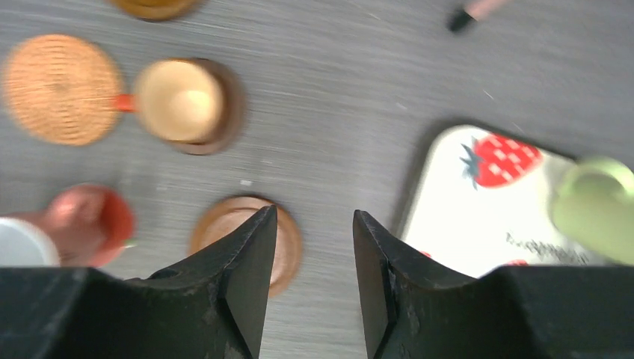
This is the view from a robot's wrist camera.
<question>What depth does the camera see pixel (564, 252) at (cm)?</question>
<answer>About 36.2 cm.</answer>
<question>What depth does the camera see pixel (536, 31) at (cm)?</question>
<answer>About 33.4 cm.</answer>
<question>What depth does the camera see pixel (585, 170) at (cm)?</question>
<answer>About 28.7 cm.</answer>
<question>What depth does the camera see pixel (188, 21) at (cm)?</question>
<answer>About 29.8 cm.</answer>
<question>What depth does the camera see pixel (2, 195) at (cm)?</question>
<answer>About 29.7 cm.</answer>
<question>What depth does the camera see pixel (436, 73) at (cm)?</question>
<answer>About 32.8 cm.</answer>
